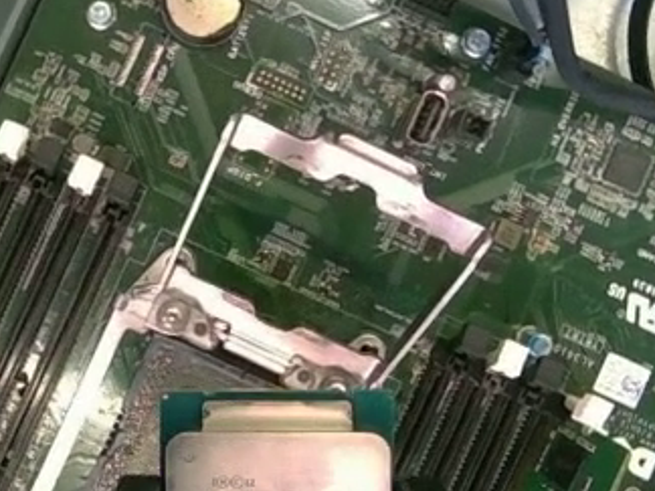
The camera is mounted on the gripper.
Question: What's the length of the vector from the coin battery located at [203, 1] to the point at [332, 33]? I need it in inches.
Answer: About 1.4 in.

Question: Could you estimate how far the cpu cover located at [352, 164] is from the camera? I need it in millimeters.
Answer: About 214 mm.

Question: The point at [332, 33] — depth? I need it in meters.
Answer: About 0.214 m.

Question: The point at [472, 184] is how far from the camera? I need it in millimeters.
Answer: About 221 mm.

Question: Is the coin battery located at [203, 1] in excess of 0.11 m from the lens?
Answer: Yes.

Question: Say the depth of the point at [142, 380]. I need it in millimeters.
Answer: About 208 mm.

